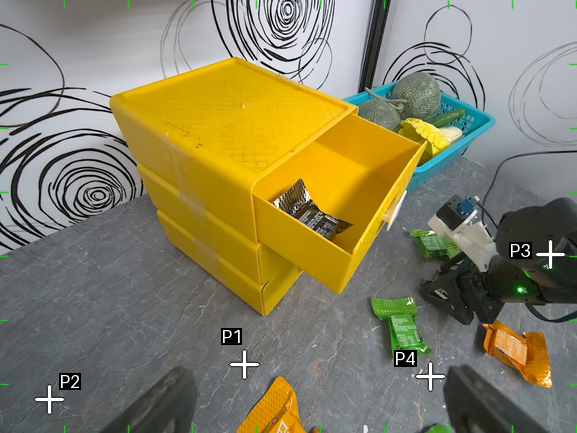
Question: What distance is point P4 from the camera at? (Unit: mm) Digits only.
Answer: 328

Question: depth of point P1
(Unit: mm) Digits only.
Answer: 343

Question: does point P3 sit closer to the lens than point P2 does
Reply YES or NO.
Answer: YES.

